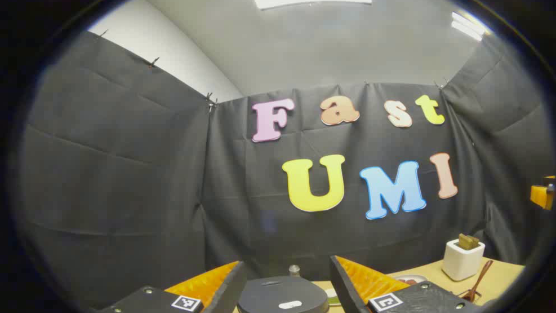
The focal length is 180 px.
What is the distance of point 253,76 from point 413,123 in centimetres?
255.9

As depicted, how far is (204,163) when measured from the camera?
1.175 metres

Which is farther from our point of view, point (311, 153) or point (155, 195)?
point (311, 153)

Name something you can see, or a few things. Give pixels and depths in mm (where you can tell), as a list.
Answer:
- holder (462,260)
- white button (290,304): 280 mm

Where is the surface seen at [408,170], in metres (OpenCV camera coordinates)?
(0.750, 0.076, 0.841)

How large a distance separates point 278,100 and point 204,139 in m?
0.629

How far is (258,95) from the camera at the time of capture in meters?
1.345

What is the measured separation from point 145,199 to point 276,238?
2.374ft

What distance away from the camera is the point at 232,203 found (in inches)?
39.14

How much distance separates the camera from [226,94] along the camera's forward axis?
101.83 inches

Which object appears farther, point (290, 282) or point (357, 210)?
point (357, 210)

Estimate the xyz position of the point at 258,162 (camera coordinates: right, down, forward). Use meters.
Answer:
(-0.116, 0.038, 1.082)

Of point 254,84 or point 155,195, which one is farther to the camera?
point 254,84

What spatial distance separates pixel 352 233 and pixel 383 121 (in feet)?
2.643

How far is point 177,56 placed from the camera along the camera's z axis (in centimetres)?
147.9

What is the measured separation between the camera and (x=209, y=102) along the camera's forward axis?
1.408 metres

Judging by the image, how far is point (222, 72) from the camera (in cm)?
252.9

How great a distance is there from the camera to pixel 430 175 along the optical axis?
2.581ft
